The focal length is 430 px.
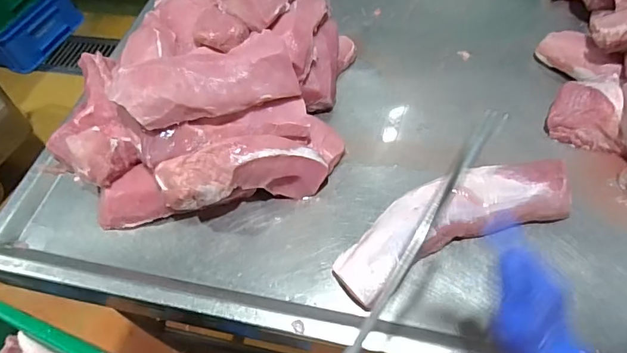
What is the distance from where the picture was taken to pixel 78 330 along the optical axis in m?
1.449

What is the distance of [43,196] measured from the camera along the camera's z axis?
0.796 m

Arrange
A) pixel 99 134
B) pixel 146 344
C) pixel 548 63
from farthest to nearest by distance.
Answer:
pixel 146 344, pixel 548 63, pixel 99 134

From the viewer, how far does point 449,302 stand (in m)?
0.655

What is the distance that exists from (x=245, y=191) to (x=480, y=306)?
0.420 m

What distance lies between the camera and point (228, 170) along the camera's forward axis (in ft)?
2.302

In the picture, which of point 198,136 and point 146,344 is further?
point 146,344

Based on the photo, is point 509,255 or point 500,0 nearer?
point 509,255

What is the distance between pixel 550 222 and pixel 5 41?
2623 mm

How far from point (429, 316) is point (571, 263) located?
24.4 centimetres

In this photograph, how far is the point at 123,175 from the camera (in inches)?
29.07

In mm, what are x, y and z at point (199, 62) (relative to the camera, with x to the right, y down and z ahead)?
(-190, -189, 721)

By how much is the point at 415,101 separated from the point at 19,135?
5.521 feet

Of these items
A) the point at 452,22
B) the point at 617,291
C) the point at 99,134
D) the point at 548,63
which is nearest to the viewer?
the point at 617,291

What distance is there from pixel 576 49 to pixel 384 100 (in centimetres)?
39.7

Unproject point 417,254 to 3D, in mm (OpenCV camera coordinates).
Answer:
(162, 122, 674)

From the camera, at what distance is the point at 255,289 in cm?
67.5

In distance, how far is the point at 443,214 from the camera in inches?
26.59

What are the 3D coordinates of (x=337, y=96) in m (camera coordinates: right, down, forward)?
(0.049, -0.168, 0.903)

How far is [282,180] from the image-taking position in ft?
2.440

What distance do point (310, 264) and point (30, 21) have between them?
7.934 feet

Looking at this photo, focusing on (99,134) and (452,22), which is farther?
(452,22)

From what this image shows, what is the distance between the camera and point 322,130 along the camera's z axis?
81.2 cm
